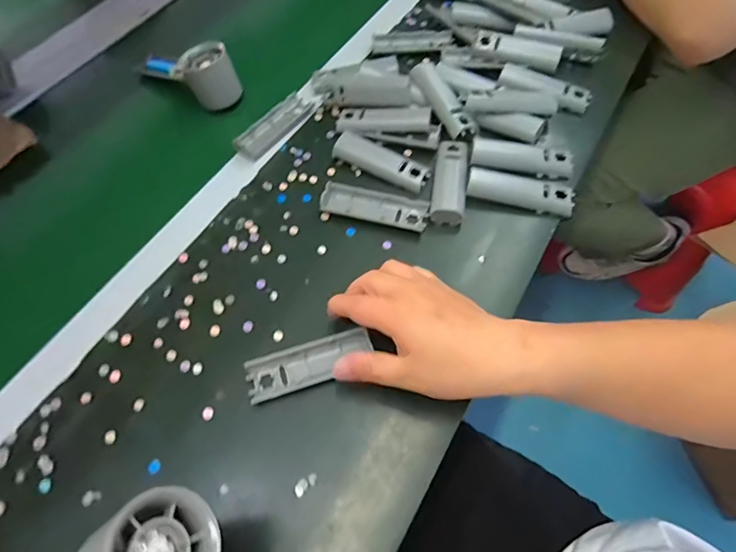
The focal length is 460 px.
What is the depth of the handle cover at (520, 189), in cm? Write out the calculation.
Edge pixels: (467, 182), (574, 203)
Real span ~ 10.8 cm
Span in pixels = sqrt((574 - 467)**2 + (203 - 182)**2) = 109 px
Depth = focal length * real span / span in pixels = 460 * 10.8 / 109 = 45.6 cm
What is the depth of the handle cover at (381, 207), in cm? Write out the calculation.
Edge pixels: (320, 196), (428, 218)
Real span ~ 10.8 cm
Span in pixels = sqrt((428 - 320)**2 + (218 - 196)**2) = 110 px
Depth = focal length * real span / span in pixels = 460 * 10.8 / 110 = 45.2 cm
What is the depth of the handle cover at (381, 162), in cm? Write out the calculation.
Edge pixels: (335, 141), (426, 183)
Real span ~ 10.3 cm
Span in pixels = sqrt((426 - 335)**2 + (183 - 141)**2) = 100 px
Depth = focal length * real span / span in pixels = 460 * 10.3 / 100 = 47.4 cm
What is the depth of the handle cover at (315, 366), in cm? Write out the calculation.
Edge pixels: (249, 383), (372, 344)
Real span ~ 10.6 cm
Span in pixels = sqrt((372 - 249)**2 + (383 - 344)**2) = 129 px
Depth = focal length * real span / span in pixels = 460 * 10.6 / 129 = 37.8 cm
